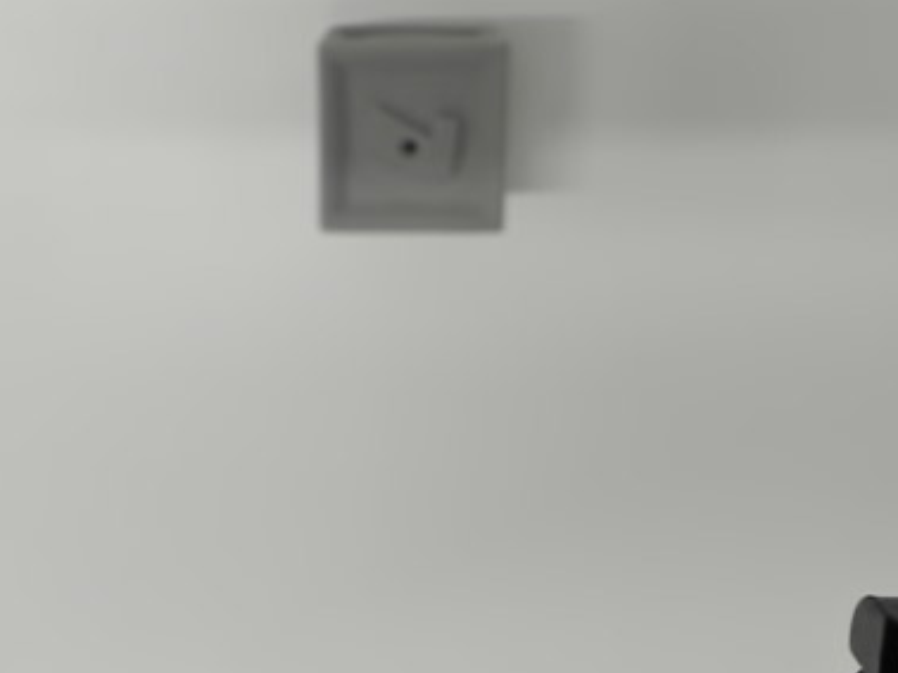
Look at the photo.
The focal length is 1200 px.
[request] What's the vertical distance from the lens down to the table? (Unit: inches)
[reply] Around 15.6 inches.
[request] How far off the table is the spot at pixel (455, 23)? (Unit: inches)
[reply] Around 0.0 inches.
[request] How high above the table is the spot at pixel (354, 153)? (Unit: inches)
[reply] Around 2.0 inches.
